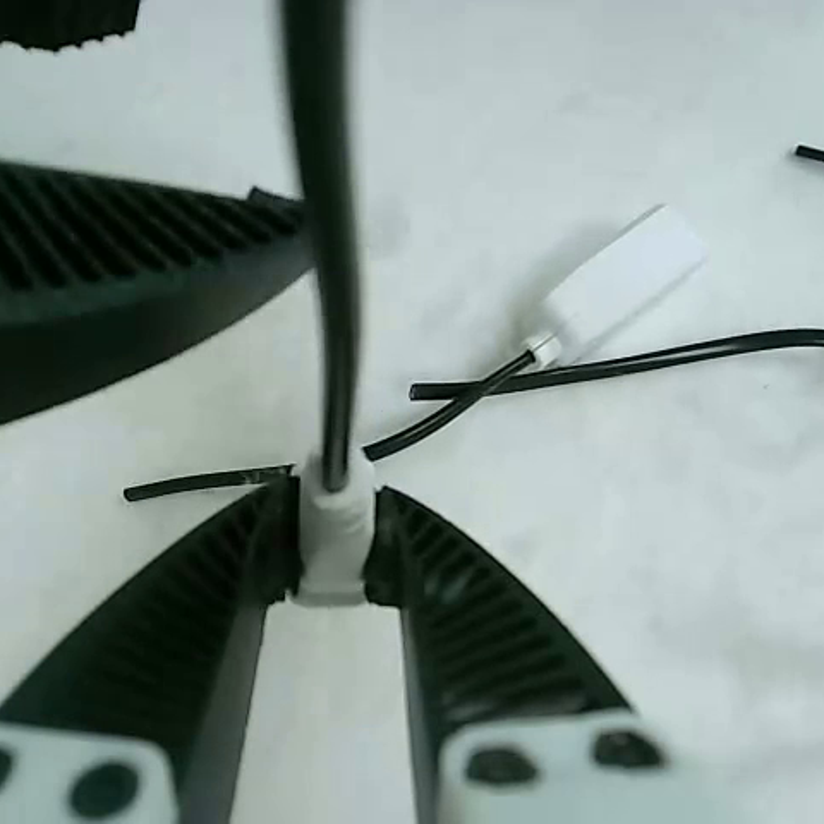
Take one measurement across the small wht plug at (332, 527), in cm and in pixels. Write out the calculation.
True size ≈ 1.3 cm
Edges: (298, 527), (374, 528)
Size in the image = √((374 - 298)² + (528 - 527)²) = 76 px
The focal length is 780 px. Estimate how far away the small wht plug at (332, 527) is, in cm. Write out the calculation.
Depth = focal length · true size / size in the image = 780 · 1.3 / 76 = 13.3 cm
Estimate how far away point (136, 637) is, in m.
0.096
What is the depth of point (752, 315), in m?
0.239
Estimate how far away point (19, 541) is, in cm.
24.7
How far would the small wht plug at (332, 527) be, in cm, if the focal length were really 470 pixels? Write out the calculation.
Depth = focal length · true size / size in the image = 470 · 1.3 / 76 = 8.0 cm
